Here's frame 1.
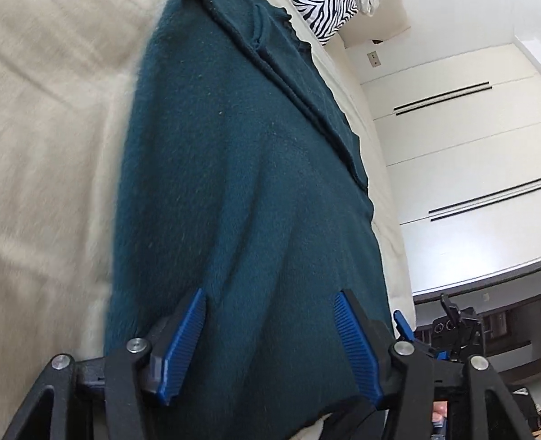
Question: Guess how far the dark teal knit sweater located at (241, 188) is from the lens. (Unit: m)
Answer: 0.175 m

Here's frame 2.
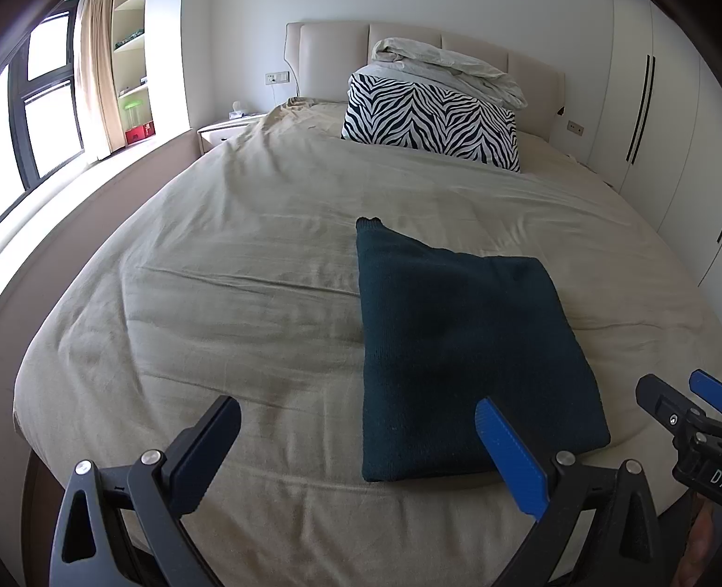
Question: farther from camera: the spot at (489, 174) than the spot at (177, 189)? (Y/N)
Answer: Y

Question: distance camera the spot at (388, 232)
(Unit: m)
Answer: 0.368 m

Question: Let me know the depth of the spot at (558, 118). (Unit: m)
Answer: 1.599 m

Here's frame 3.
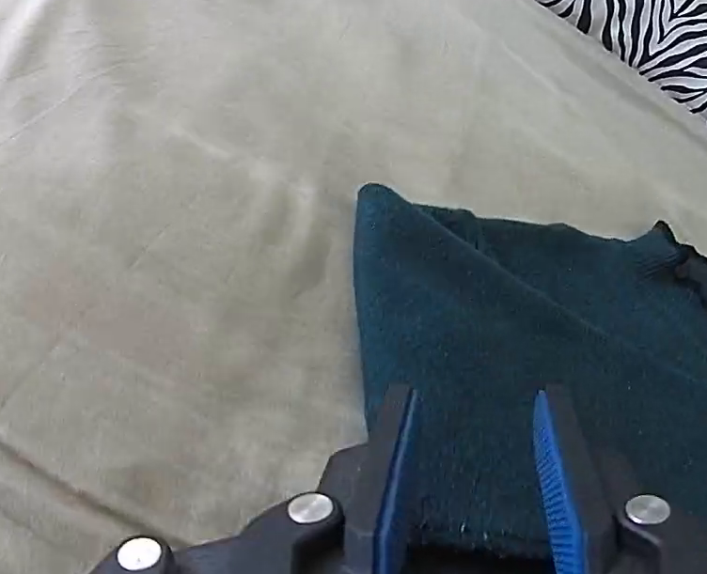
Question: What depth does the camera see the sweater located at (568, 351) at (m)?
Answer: 0.260 m

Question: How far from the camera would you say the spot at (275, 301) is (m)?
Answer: 0.220 m

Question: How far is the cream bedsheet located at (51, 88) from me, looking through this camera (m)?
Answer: 0.226 m

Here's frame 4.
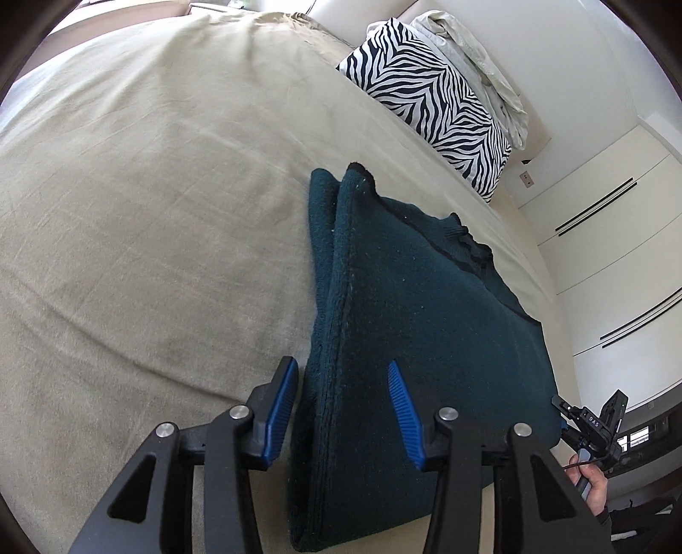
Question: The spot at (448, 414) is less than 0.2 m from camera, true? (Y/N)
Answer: Y

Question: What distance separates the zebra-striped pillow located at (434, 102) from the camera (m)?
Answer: 0.538 m

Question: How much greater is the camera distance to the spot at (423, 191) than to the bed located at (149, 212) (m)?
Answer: 0.236 m

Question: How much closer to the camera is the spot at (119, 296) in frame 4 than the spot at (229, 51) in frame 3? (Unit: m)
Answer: 0.216 m

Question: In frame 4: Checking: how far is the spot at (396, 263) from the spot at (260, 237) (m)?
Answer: 0.105 m

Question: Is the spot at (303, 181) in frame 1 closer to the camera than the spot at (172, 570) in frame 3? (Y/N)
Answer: N

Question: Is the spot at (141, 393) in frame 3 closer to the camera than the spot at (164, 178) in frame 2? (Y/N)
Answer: Y

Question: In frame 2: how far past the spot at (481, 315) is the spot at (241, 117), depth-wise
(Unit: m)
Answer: 1.374 m

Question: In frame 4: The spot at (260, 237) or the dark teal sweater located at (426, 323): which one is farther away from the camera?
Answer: The dark teal sweater located at (426, 323)

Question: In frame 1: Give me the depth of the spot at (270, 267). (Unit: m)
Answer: 0.177 m

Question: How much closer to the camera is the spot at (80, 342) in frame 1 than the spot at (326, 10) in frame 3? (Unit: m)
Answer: 0.305 m

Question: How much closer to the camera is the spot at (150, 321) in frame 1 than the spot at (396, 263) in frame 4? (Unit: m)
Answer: 0.100 m

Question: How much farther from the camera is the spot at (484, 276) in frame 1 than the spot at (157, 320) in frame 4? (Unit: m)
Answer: 1.352 m

